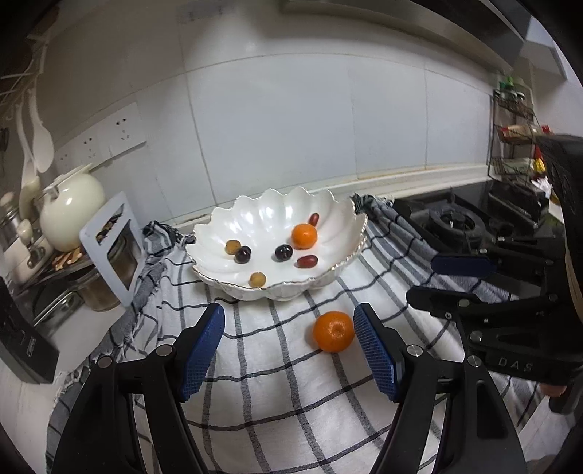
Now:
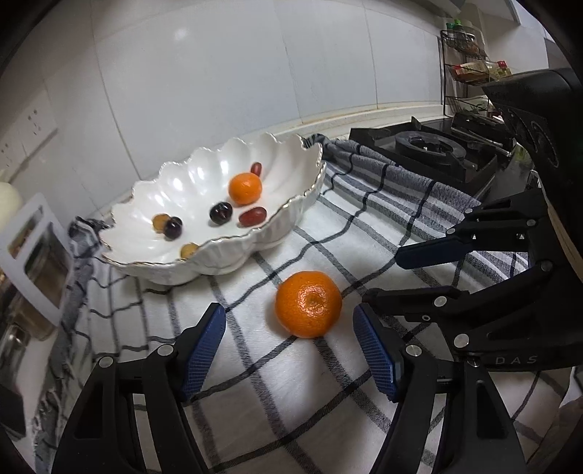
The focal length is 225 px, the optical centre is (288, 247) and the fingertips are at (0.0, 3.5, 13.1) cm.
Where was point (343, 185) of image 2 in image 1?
[378, 248]
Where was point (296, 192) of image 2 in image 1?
[342, 251]
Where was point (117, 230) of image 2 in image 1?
[198, 246]
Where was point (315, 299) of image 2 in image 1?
[338, 329]
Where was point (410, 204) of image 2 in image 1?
[423, 272]
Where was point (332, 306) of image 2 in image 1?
[348, 336]
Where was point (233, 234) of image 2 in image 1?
[295, 278]
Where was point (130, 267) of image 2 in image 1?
[215, 282]
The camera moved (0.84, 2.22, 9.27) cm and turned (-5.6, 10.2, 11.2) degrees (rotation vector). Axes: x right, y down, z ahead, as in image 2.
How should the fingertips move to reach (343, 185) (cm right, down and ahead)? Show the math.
Match in image 1: (378, 248)
Lens distortion: small
With the camera's turn undone = (378, 248) rotated by (5.6, -10.2, -11.2) degrees = (331, 214)
Parallax in y = 214 - 185 = 29 px
Pixels from centre = 214 - 247 = -33 px
Depth = (focal length * move down - pixels from centre * move ahead) / parallax = (225 * 2.22 - (-33) * 9.27) / 29 = (499.5 - (-305.91)) / 29 = 805.41 / 29 = 27.8 cm
Right of the camera ≈ 7.0 cm
Down from the camera ≈ -8.1 cm
From the fingertips = (right, down, depth) - fingertips = (7.0, -8.1, 27.8) - (0.0, 3.5, 13.1) = (7.0, -11.6, 14.7) cm
Would closing now pinch that exact spot? no
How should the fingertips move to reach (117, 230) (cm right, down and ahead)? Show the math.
Match in image 1: (198, 246)
Lens distortion: too large to triangulate
Depth ≈ 21.5 cm
Right of the camera ≈ -21.0 cm
Down from the camera ≈ -2.0 cm
From the fingertips = (right, down, depth) - fingertips = (-21.0, -2.0, 21.5) - (0.0, 3.5, 13.1) = (-21.0, -5.5, 8.4) cm
Would closing now pinch that exact spot? no
